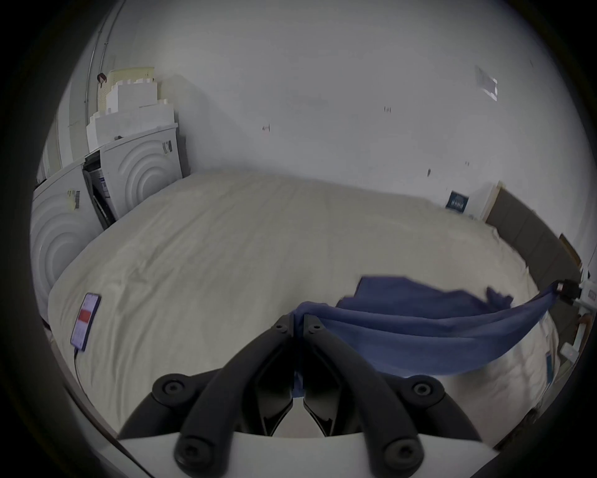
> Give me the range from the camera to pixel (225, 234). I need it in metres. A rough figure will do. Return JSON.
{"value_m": 0.47}
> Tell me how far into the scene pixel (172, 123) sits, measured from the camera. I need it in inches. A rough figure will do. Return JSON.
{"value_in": 29}
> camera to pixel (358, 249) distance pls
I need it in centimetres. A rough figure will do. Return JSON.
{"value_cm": 46}
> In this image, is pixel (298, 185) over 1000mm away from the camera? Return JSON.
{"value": false}
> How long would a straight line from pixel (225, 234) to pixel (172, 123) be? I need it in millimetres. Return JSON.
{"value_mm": 957}
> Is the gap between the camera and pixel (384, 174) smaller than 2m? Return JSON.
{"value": true}
